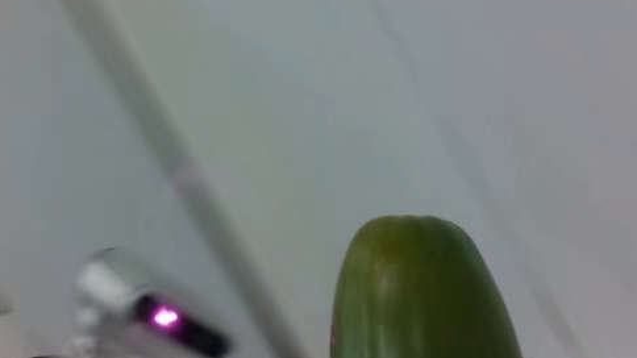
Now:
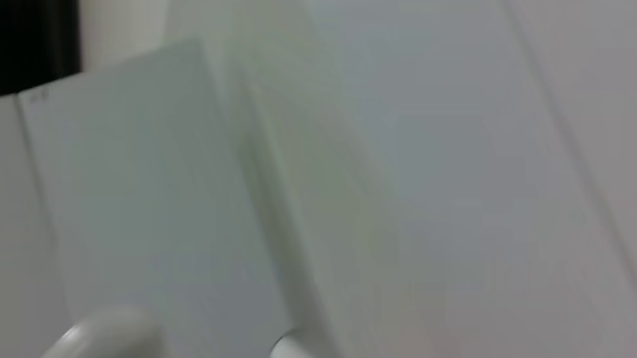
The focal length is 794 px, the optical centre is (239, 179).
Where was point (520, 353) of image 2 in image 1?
[338, 147]
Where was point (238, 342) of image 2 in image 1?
[92, 158]
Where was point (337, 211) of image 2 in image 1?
[156, 22]
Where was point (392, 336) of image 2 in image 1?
[231, 135]
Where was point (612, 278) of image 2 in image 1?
[401, 84]
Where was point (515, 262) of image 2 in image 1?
[320, 70]
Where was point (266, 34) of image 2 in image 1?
out of view
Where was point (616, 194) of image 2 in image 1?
[394, 10]
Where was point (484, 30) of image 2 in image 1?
out of view
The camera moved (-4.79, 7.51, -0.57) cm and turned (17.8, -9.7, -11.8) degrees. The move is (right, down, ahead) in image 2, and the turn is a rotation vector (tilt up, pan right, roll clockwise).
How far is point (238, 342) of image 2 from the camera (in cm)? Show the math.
Same point in image 1: (92, 158)
Lens distortion: small
Without the rotation = (92, 158) rotated by (-17.8, 9.7, 11.8) degrees = (207, 391)
Shift in y = 391 - 342 = 49 px
Pixels from centre = 391 - 179 = 212 px
Depth = (focal length * move down - pixels from centre * move ahead) / shift = (794 * 7.51 - 212 * (-0.57)) / 49 = (5962.94 - (-120.84)) / 49 = 6083.78 / 49 = 124.2 cm
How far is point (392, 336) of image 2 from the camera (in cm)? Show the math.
Same point in image 1: (231, 135)
Lens distortion: small
Without the rotation = (231, 135) rotated by (-17.8, 9.7, 11.8) degrees = (352, 400)
Shift in y = 400 - 336 = 64 px
Pixels from centre = 400 - 179 = 221 px
Depth = (focal length * move down - pixels from centre * move ahead) / shift = (794 * 7.51 - 221 * (-0.57)) / 64 = (5962.94 - (-125.97)) / 64 = 6088.91 / 64 = 95.1 cm
